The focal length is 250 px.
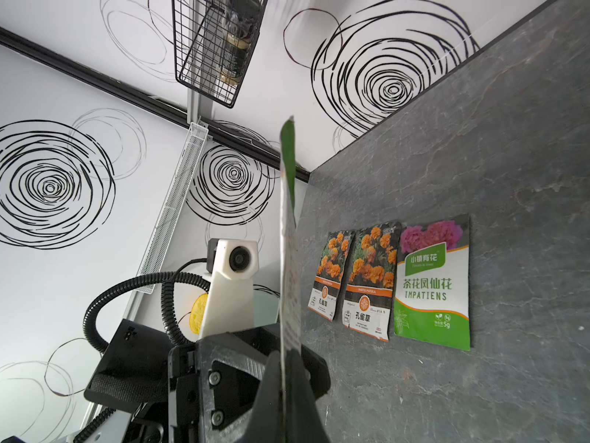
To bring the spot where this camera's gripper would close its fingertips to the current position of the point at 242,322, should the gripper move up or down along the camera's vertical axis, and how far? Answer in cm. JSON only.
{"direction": "down", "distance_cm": 3.3}

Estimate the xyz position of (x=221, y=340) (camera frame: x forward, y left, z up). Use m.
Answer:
(0.170, 0.051, -0.077)

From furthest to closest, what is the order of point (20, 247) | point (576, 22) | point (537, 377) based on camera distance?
point (20, 247), point (576, 22), point (537, 377)

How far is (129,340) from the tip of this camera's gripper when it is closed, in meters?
0.191

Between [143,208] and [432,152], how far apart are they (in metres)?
0.726

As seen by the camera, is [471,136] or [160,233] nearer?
[471,136]

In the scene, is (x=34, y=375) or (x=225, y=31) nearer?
(x=225, y=31)

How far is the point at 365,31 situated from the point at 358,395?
56.2 centimetres

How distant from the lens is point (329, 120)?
0.668 metres

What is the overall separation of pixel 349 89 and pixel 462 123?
10.60 inches

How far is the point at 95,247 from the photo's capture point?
2.110ft

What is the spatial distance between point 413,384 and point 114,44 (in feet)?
2.862

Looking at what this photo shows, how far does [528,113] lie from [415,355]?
29.5 centimetres

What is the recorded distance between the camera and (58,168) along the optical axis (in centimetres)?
63.4

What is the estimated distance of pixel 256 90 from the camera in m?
0.645

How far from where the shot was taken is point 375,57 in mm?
478

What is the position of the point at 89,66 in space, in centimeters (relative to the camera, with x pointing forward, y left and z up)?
(67.8, 58.8, 41.3)

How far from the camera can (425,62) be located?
1.505 feet

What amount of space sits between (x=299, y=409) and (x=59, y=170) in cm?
87.0

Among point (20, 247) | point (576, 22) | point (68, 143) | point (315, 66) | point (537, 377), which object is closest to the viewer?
point (537, 377)

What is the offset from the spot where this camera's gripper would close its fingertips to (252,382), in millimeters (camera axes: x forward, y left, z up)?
(84, 28, -59)

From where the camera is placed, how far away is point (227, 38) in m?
0.294

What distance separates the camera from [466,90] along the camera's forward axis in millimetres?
379

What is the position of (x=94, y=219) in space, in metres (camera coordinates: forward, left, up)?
(0.651, 0.549, 0.006)

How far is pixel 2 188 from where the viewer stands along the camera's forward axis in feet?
1.912

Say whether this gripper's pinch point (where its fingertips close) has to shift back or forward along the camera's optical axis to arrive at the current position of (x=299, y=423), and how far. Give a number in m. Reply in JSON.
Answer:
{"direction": "back", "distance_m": 0.034}

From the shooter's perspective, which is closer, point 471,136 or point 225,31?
point 225,31
